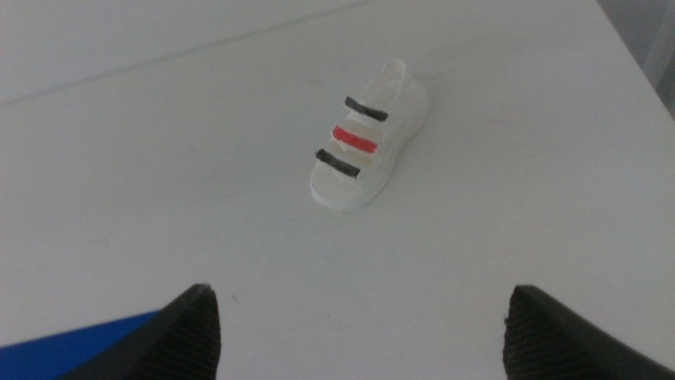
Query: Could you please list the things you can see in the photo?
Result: I can see a small white shoe with stripes, a pale flat surface, a blue patch at the lower left, and two dark gripper fingers.
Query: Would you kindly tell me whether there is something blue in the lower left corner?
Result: Yes, there is a blue patch in the lower left corner.
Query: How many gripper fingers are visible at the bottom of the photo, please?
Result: Two gripper fingers
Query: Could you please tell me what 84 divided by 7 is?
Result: 84 divided by 7 is 12.
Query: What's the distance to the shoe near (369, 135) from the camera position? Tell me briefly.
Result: The depth is 13.7 in.
